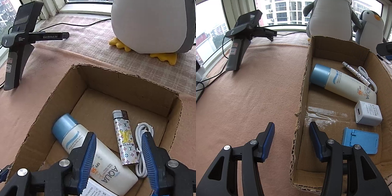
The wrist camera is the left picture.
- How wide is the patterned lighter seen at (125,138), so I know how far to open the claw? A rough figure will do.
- Around 2cm, I'd say.
